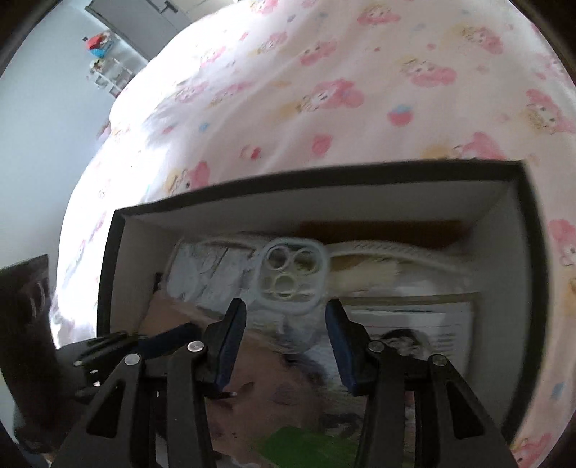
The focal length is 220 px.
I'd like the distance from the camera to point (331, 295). about 14.0 centimeters
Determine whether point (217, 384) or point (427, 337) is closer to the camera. point (217, 384)
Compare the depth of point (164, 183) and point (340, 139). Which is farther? point (164, 183)
